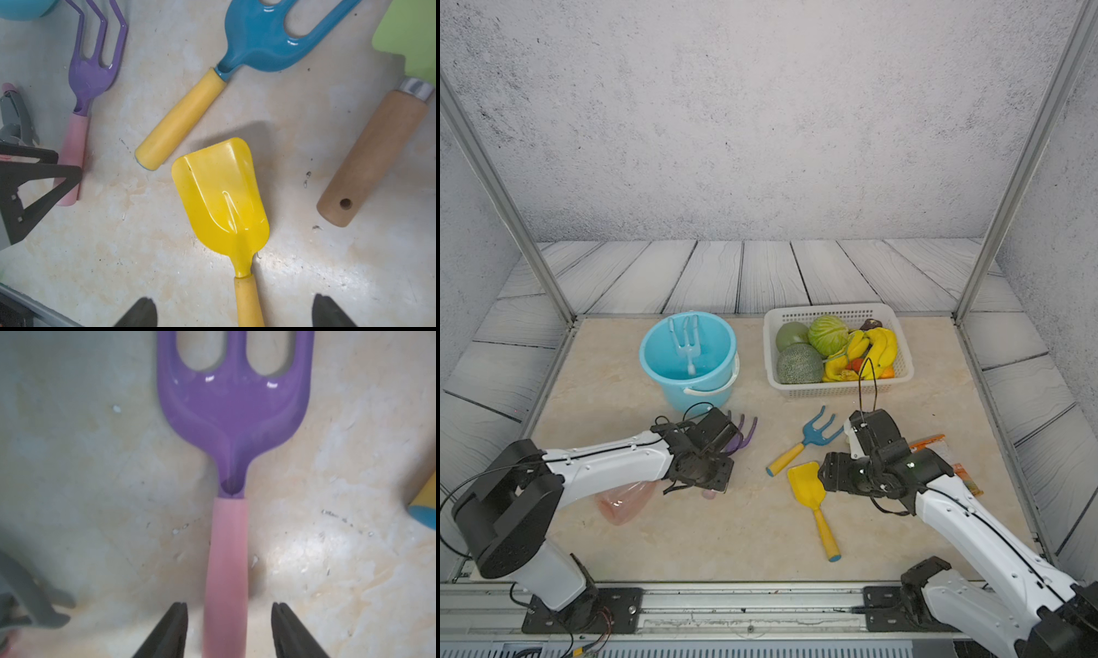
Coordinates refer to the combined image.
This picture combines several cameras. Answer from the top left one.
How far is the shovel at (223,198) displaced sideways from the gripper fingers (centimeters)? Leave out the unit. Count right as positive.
-1.0
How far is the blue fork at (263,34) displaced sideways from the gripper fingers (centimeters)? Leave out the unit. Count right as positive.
1.9
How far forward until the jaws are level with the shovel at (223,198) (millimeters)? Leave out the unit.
94
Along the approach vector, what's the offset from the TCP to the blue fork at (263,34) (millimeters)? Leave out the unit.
127
